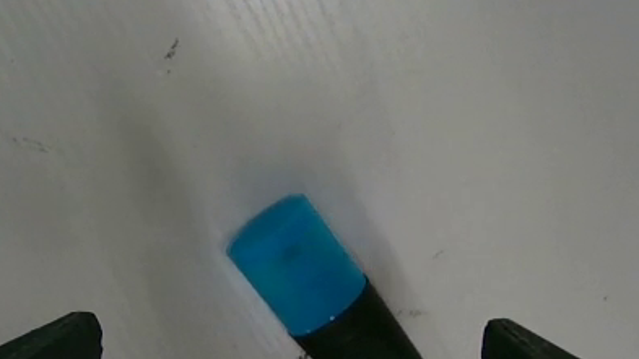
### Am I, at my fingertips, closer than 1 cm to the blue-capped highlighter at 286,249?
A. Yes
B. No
B. No

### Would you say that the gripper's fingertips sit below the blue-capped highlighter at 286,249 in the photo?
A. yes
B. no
A. yes

